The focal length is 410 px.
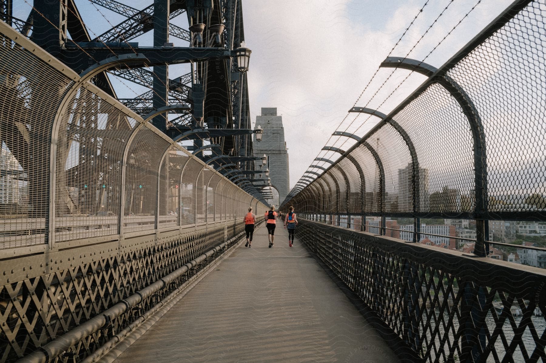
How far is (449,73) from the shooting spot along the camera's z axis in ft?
11.5

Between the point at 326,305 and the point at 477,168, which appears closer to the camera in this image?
the point at 477,168

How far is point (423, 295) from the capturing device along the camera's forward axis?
363 centimetres

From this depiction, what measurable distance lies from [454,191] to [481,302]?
130 centimetres

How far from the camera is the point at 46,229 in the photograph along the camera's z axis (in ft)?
10.7

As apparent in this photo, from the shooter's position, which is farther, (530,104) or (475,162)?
(475,162)

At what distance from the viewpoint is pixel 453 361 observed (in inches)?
115

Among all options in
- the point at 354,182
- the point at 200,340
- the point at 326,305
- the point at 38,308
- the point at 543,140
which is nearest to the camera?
the point at 543,140

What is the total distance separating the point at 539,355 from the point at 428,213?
2421mm

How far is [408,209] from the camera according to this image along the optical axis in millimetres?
5102

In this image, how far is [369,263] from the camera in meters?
5.82

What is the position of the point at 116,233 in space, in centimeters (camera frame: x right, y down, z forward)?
(-179, 59, 471)

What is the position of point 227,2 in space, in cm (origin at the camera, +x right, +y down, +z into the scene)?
(-263, -1043, 2409)

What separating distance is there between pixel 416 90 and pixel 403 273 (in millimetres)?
1884

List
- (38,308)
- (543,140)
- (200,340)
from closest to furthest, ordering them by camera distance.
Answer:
1. (543,140)
2. (38,308)
3. (200,340)

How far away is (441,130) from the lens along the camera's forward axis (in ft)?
13.1

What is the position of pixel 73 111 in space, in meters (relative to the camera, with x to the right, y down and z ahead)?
(-1.73, -0.61, 3.60)

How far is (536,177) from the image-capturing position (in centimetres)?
239

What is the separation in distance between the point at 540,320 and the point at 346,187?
858 cm

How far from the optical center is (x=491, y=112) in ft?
9.57

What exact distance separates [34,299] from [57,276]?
0.39m

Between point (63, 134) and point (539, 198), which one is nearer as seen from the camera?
point (539, 198)

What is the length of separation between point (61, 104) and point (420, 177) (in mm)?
3735
